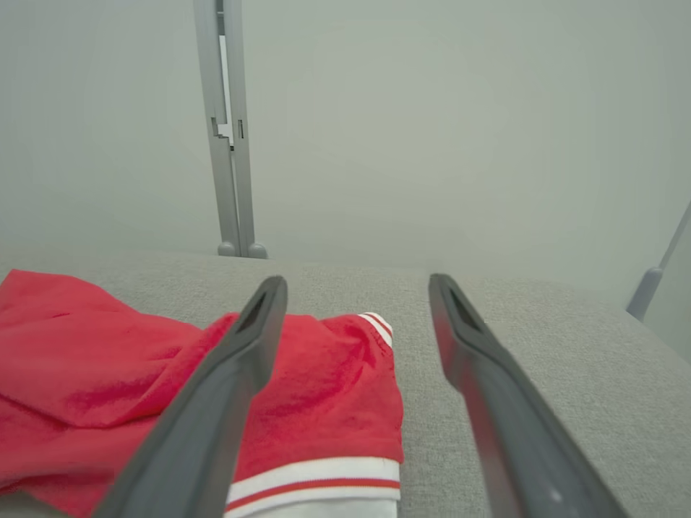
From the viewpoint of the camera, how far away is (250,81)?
2.142 ft

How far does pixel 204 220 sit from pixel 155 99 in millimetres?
251

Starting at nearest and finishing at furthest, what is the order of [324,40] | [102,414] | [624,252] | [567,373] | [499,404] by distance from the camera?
[499,404]
[102,414]
[567,373]
[324,40]
[624,252]

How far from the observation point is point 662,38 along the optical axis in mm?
620

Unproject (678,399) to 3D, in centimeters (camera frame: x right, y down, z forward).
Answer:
(28.5, 12.0, 29.6)

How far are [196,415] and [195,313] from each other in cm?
29.8

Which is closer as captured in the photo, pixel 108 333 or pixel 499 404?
pixel 499 404

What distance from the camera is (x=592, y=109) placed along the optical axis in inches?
26.60

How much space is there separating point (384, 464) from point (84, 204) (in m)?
0.86

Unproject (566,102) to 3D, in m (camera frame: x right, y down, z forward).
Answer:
(0.421, -0.299, 0.670)

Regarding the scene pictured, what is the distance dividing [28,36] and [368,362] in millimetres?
857

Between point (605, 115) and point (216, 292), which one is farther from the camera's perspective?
point (605, 115)

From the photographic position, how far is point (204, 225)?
78.1cm

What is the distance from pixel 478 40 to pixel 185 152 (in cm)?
59.0

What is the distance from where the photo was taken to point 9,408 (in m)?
0.20

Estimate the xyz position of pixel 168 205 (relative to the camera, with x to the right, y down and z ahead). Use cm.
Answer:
(-38.1, -11.5, 76.1)

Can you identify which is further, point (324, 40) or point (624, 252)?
point (624, 252)

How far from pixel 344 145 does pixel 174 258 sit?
39.7 centimetres

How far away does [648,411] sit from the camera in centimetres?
28.0

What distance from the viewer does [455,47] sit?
2.061 ft

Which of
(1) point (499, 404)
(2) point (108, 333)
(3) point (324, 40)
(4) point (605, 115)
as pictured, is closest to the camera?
(1) point (499, 404)

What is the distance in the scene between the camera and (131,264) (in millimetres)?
428

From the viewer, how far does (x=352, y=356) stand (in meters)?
0.22
